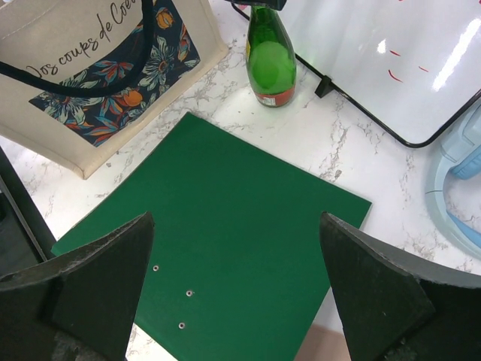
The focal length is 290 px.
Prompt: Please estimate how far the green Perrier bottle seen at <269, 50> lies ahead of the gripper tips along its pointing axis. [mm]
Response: approx. 279 mm

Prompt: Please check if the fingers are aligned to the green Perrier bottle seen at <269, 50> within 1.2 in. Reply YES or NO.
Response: NO

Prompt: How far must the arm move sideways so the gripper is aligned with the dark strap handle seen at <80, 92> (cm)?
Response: 19.1 cm to the left

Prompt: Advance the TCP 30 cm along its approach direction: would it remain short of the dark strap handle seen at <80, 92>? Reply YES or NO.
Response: NO

